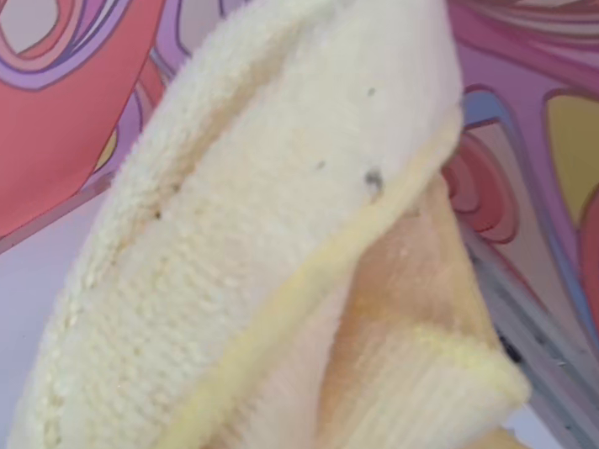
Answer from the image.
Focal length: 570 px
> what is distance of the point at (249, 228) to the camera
8 centimeters
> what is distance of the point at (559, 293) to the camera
51 centimeters
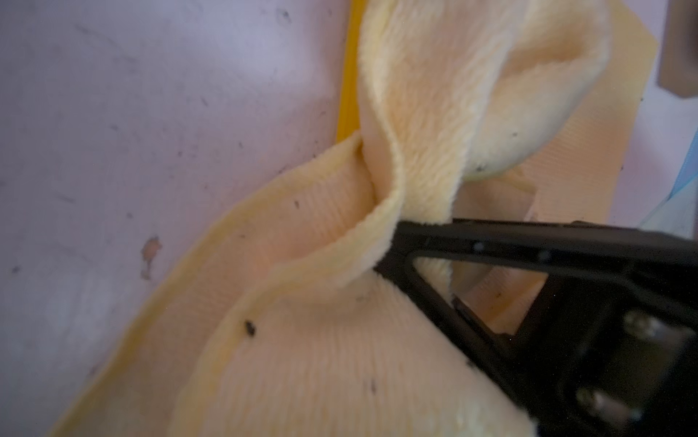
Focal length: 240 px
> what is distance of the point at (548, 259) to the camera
6 centimeters
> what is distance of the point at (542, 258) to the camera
6 centimeters
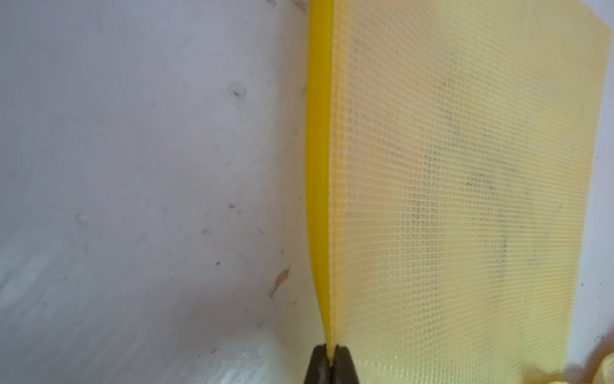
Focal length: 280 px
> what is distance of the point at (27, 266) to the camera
8 centimeters
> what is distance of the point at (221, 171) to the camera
9 centimeters
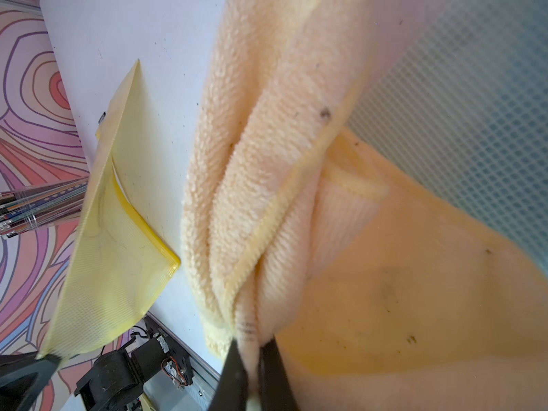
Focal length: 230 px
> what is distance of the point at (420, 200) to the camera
13 centimeters
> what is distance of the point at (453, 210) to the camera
12 centimeters
